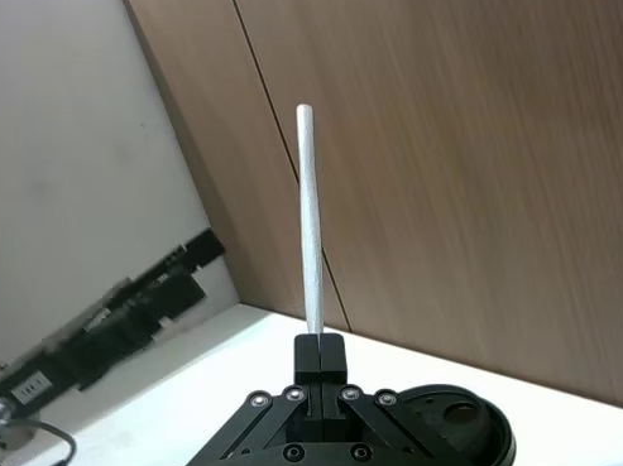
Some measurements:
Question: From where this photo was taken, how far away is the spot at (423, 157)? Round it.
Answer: About 45 cm from the camera.

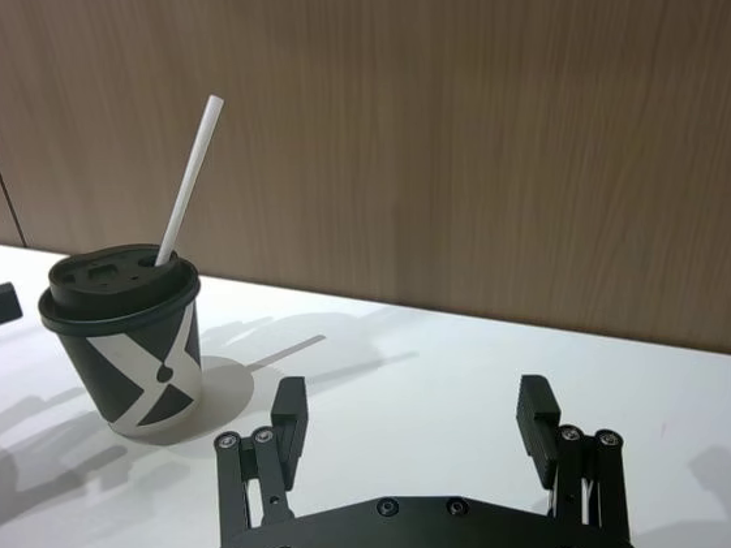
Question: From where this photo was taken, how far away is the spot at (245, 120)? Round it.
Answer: About 44 cm from the camera.

